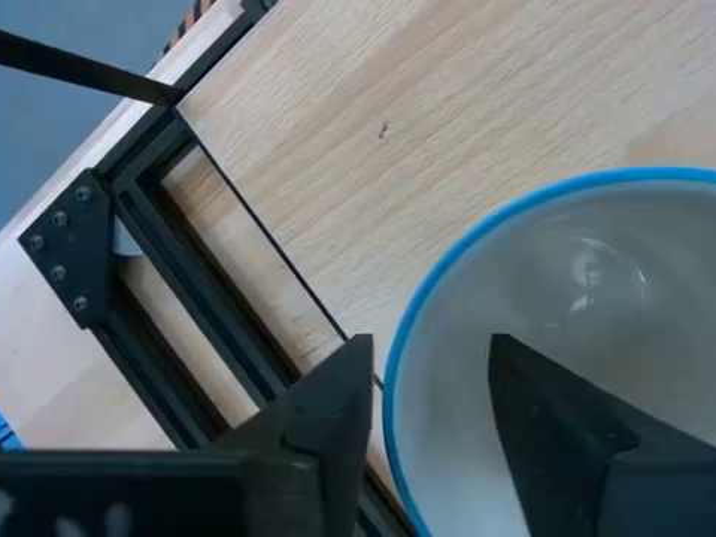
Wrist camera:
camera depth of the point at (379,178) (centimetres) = 18.4
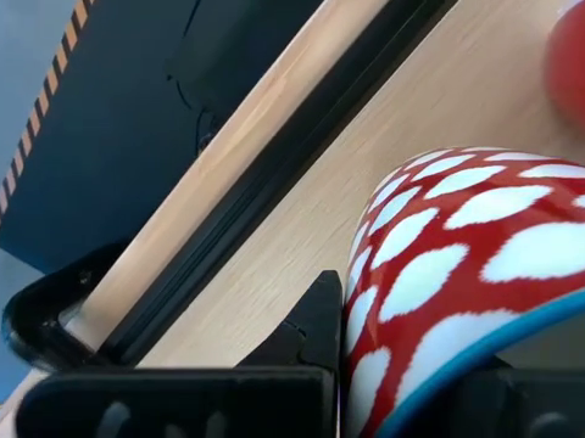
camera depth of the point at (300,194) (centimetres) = 17.2
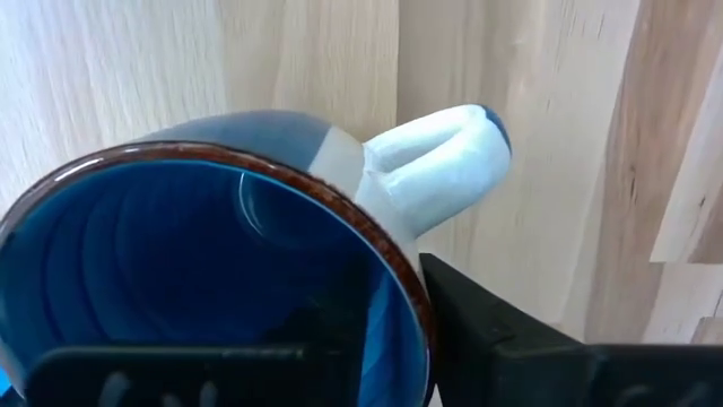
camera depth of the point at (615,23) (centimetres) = 17.6
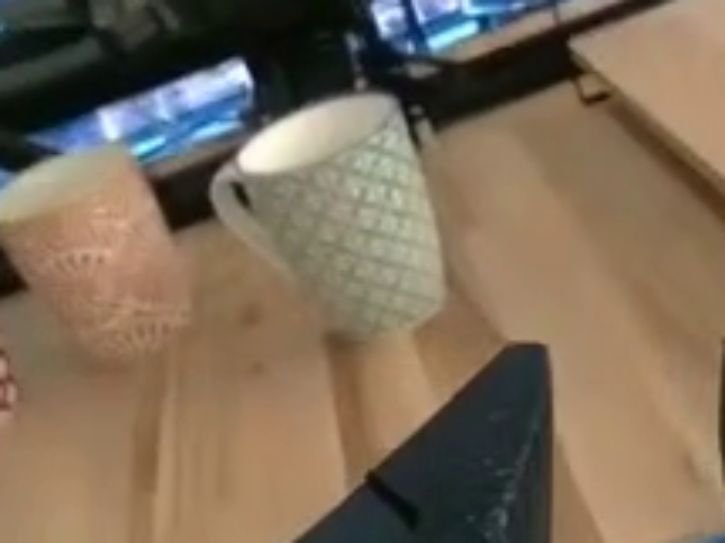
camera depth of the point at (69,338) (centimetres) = 70.9
